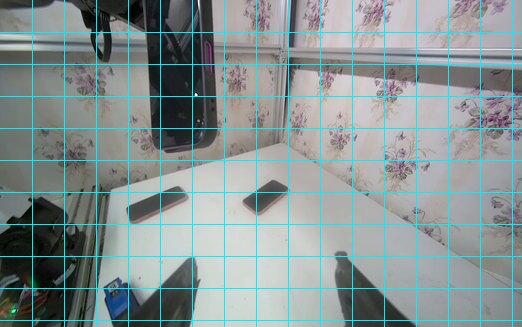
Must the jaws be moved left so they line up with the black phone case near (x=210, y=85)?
Yes.
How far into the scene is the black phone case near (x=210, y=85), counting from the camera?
4.6 in.
